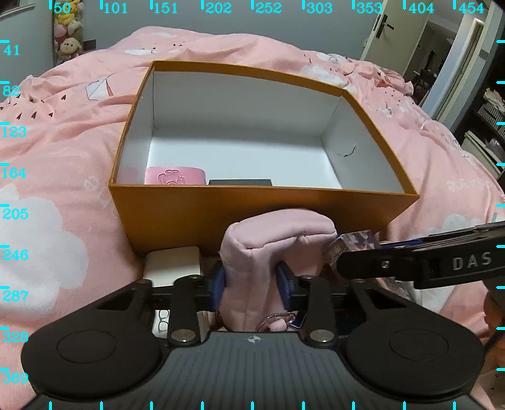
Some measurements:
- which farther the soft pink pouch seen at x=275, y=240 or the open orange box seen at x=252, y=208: the open orange box
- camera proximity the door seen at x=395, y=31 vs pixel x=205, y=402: pixel x=205, y=402
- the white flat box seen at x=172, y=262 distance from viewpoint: 8 in
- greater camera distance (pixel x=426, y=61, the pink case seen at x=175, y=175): pixel x=426, y=61
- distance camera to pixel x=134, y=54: 17 in
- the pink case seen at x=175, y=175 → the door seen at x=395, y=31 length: 93 in
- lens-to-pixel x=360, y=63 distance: 38 in
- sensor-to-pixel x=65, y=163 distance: 6 in
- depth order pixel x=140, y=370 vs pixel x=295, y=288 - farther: pixel x=295, y=288
